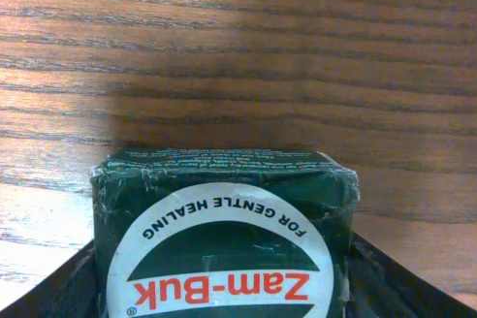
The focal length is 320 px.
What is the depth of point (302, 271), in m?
0.074
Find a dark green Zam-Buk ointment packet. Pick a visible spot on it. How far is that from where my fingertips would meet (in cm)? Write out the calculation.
Where the fingertips would meet: at (212, 257), depth ~ 9.5 cm
Dark green Zam-Buk ointment packet: at (223, 224), depth ~ 7.1 cm
Forward = object depth - fingertip depth = 7.1 - 9.5 = -2.4 cm
Right of the fingertips ~ 0.3 cm
Down from the fingertips ~ -1.6 cm
Total distance = sqrt(forward**2 + right**2 + down**2) = sqrt((-2.4)**2 + 0.3**2 + (-1.6)**2) = 2.9 cm
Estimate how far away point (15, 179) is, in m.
0.093
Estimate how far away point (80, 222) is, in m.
0.096
